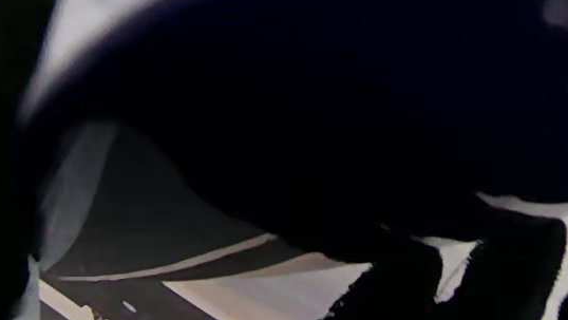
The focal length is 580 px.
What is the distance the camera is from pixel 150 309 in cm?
47.4

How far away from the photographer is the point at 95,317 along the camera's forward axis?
18.99 inches

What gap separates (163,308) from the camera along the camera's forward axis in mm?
473

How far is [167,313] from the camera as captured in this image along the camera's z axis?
47.1 centimetres

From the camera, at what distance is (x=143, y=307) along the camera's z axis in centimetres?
47.6
